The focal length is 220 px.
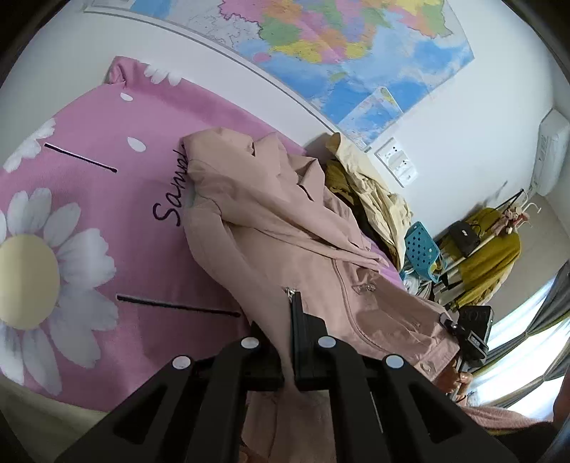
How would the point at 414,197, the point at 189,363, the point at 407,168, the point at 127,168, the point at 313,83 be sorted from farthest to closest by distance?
the point at 414,197, the point at 407,168, the point at 313,83, the point at 127,168, the point at 189,363

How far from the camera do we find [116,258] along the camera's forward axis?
0.166 m

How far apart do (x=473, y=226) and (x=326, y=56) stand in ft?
4.668

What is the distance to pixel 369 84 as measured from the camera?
0.478m

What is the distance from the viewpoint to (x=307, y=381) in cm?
6.7

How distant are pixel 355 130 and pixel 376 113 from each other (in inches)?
3.65

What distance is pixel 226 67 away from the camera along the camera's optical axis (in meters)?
0.389

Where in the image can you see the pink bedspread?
[89,214]

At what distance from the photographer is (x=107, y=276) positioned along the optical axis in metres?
0.151

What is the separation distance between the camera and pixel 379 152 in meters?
0.686

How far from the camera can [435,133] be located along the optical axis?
62.8 cm

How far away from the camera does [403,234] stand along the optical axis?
71.5 cm

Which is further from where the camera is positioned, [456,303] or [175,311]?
[456,303]

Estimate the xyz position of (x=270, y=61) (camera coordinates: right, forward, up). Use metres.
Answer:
(-0.038, 0.402, 0.443)

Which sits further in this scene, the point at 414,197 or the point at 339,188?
the point at 414,197

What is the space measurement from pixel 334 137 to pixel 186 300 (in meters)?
0.585

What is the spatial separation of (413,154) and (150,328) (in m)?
0.929

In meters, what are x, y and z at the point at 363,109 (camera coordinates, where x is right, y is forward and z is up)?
(0.233, 0.548, 0.405)
